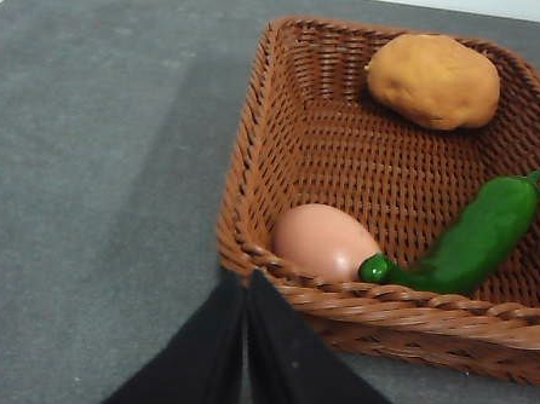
[INFO] the egg at (323, 241) vs the wicker basket at (297, 119) nearer: The egg.
[INFO] the green pepper at (472, 238) depth value: 266 mm.
[INFO] the orange-yellow fruit at (432, 81) longest dimension: 92 mm.
[INFO] the orange-yellow fruit at (432, 81) breadth: 62 mm.
